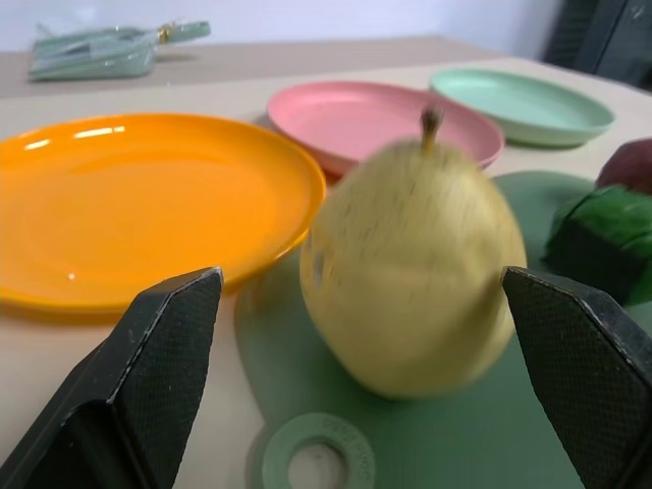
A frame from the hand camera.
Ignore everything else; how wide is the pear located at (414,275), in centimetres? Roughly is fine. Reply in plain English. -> The physical width of the pear located at (414,275) comes out to 7cm.
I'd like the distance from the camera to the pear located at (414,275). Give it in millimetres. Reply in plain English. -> The camera sees the pear located at (414,275) at a depth of 100mm.
